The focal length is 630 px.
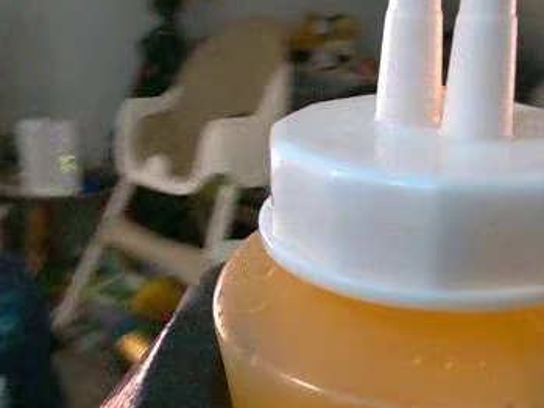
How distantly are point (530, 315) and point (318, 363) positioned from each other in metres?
0.020

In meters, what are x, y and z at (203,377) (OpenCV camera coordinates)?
(-0.006, 0.017, 0.060)

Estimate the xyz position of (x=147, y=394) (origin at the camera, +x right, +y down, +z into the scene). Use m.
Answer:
(-0.012, 0.018, 0.060)

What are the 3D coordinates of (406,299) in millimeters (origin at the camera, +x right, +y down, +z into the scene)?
(12, 9, 55)

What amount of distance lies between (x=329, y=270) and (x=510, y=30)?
0.093ft

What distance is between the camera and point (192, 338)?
65 mm

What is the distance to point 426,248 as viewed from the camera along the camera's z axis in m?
0.054

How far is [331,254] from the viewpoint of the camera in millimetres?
58

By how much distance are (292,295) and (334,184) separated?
12 mm

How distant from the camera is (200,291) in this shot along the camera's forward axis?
0.071m

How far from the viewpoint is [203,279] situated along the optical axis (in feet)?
0.237

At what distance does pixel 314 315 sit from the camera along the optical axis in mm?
58

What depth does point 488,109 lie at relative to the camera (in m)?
0.060

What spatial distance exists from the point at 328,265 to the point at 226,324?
0.039 ft

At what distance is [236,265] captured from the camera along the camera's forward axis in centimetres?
6.7

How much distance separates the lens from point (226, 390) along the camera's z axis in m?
0.061
